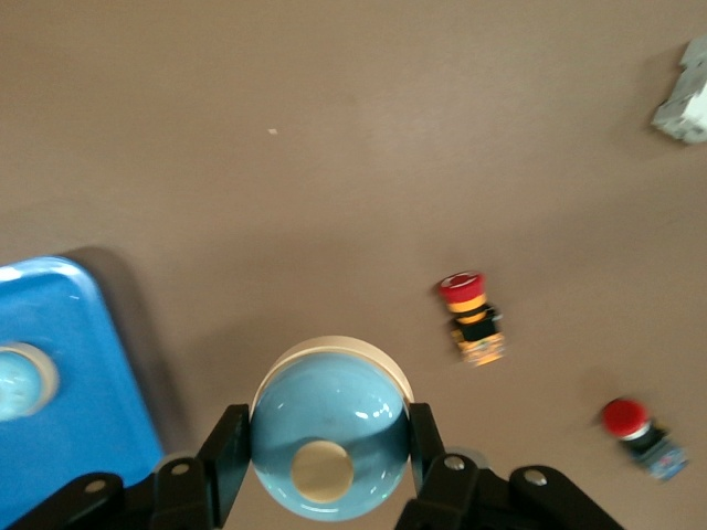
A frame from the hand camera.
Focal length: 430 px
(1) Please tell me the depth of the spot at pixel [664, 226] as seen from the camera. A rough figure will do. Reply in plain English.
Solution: From where the picture was taken, the spot at pixel [664, 226] is about 0.39 metres away.
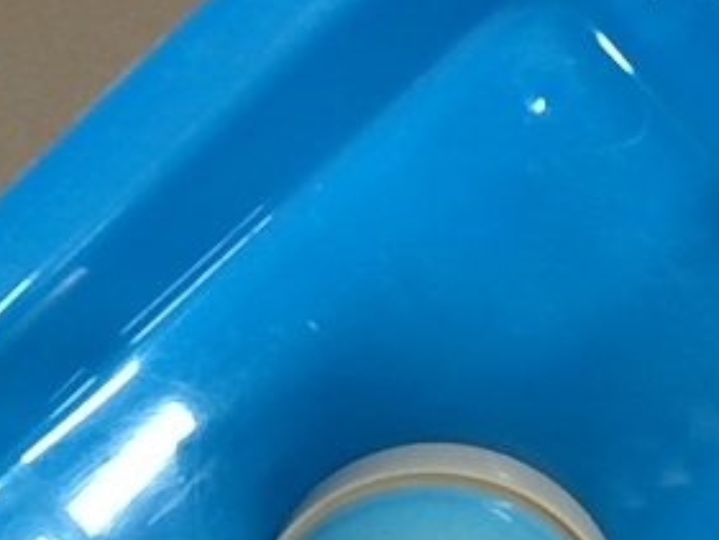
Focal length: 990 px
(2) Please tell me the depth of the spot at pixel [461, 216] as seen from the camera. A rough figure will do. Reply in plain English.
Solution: From where the picture was taken, the spot at pixel [461, 216] is about 0.16 metres away.
